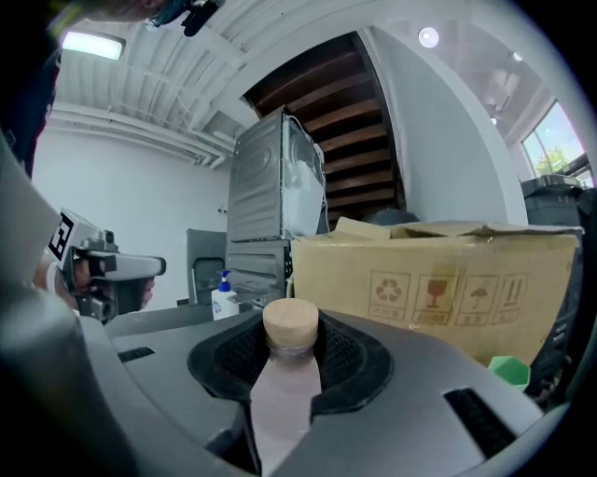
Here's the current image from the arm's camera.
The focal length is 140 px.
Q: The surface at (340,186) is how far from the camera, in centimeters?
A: 183.1 centimeters
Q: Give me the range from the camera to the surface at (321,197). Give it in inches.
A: 35.3 inches
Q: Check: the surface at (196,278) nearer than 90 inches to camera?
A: Yes
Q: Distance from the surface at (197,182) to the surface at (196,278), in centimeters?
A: 147.7 centimeters
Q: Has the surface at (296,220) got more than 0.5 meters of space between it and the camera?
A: Yes
